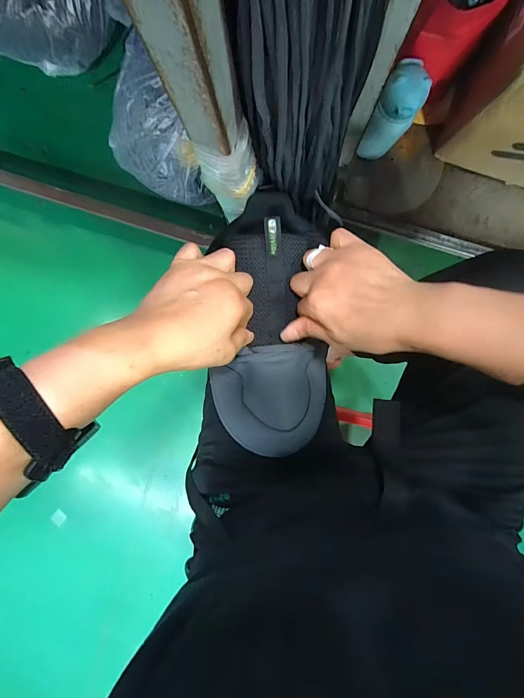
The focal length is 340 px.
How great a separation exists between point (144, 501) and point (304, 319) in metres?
0.784

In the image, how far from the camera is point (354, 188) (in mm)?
688

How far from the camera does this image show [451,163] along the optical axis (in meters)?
0.671

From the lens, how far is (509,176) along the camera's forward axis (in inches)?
26.42

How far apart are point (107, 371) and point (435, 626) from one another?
0.223m

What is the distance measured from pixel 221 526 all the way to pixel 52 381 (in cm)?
24.8

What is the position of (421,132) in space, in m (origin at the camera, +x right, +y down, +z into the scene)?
(0.314, -0.428, 0.671)

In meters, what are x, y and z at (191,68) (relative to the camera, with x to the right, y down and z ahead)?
(-0.032, -0.129, 0.157)

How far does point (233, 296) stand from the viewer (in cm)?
27.0

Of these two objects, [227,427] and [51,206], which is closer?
[227,427]

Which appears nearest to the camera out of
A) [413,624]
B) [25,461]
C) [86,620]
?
[413,624]

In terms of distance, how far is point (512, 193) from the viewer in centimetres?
68.7

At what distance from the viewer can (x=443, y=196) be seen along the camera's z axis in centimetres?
69.8

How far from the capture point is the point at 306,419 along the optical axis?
353mm

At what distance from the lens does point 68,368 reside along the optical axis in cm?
20.5

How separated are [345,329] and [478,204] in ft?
2.087

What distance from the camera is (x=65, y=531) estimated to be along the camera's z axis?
0.892m

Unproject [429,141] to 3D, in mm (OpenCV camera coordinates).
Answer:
(330, -411, 672)

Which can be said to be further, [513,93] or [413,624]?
[513,93]

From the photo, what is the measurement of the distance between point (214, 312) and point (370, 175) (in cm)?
59.3

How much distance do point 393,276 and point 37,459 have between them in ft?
0.874

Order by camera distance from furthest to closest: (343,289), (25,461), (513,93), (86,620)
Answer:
(86,620) > (513,93) > (343,289) > (25,461)

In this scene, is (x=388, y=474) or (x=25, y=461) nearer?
(x=25, y=461)
